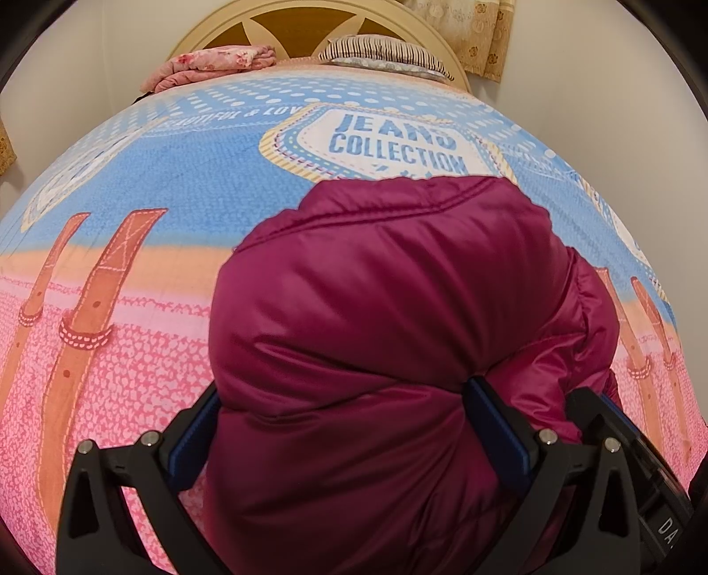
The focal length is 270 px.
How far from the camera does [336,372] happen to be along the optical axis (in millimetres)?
77

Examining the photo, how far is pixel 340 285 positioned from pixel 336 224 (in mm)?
21

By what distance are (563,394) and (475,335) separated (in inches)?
2.45

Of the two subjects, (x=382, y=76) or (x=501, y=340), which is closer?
(x=501, y=340)

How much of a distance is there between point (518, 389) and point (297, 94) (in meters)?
0.597

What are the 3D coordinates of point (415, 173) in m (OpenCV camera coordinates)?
(0.075, -0.136, 0.259)

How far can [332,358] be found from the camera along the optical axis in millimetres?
77

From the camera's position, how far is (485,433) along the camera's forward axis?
0.080 meters

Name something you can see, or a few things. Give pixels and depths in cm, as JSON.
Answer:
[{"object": "sheet", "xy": [146, 186], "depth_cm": 21.6}]

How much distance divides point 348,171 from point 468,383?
0.221 m

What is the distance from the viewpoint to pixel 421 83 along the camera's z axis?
0.736 meters

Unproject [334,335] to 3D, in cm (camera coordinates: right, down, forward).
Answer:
(-0.3, 1.0, 7.6)

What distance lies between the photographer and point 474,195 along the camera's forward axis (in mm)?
82

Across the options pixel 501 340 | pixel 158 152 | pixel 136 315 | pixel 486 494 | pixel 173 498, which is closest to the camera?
pixel 173 498

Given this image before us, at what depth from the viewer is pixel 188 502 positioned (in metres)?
0.081

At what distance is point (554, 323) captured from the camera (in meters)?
0.094

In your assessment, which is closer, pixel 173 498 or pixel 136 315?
pixel 173 498

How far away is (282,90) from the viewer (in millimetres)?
463
